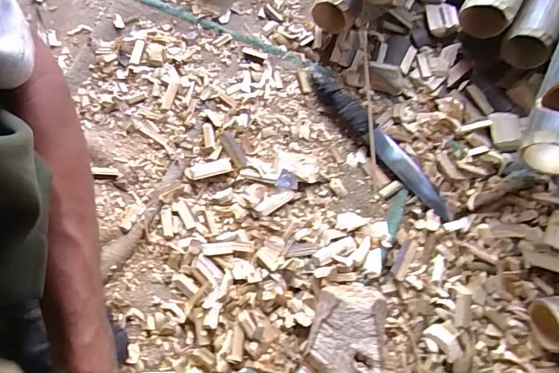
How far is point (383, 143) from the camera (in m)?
0.56
